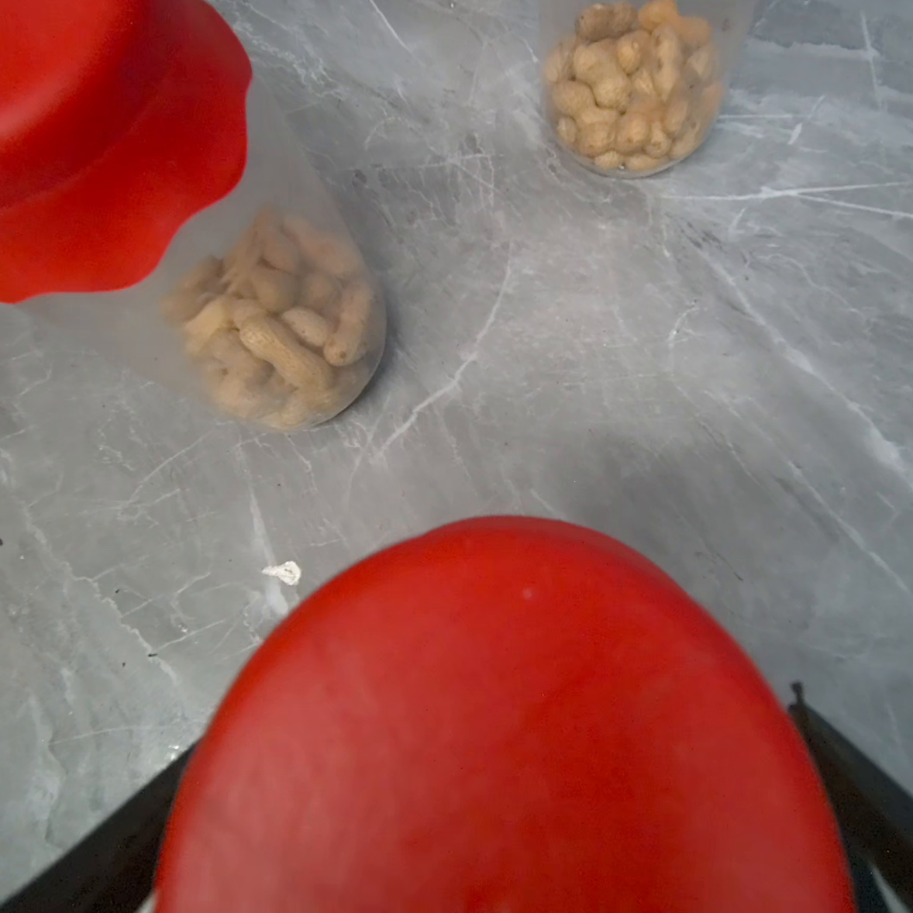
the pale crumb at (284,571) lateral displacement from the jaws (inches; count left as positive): 3
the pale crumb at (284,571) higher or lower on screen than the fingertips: higher
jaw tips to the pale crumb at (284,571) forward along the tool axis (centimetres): 8
